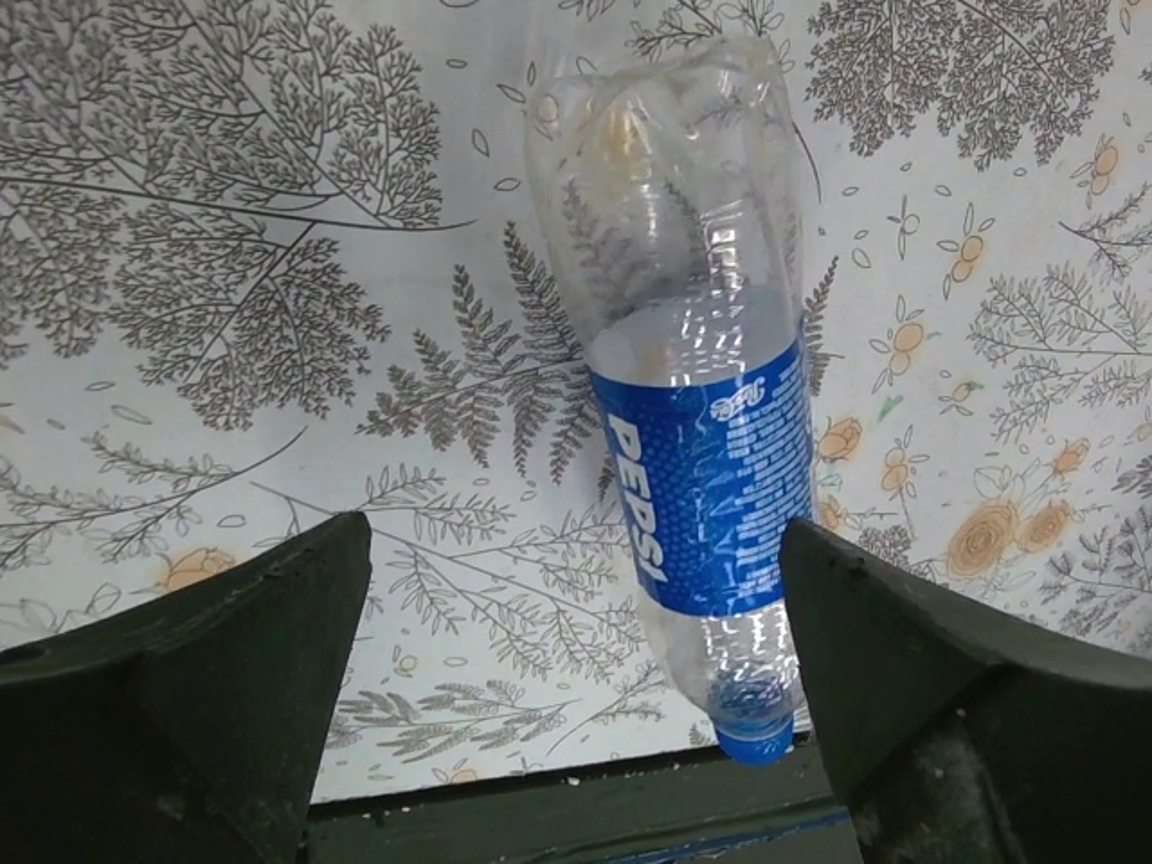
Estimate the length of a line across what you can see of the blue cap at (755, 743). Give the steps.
Real size ≈ 2.7 cm
Endpoints: (722, 749), (793, 737)
Apparent size = √((793 - 722)² + (749 - 737)²) = 72 px
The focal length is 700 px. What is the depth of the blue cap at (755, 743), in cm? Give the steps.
Distance from the camera = focal length · real size / apparent size = 700 · 2.7 / 72 = 26.3 cm
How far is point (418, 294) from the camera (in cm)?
18.6
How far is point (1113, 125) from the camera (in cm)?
24.4
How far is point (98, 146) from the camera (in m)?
0.149
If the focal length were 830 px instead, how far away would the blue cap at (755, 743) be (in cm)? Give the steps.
Distance from the camera = focal length · real size / apparent size = 830 · 2.7 / 72 = 31.1 cm
